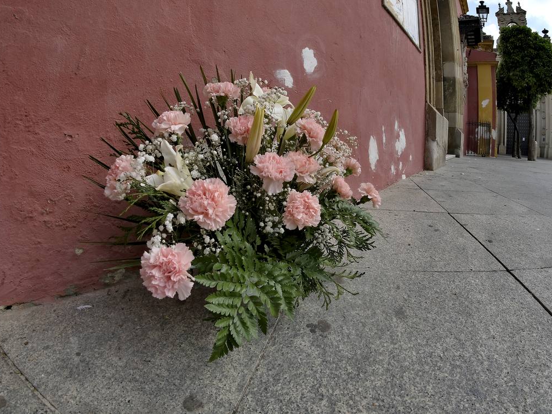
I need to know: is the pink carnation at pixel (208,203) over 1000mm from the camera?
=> No
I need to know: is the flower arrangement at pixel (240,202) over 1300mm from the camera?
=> No
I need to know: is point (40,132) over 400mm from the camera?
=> Yes
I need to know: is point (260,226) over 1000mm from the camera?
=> No
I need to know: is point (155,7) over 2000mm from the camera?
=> No
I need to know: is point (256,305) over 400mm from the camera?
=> Yes
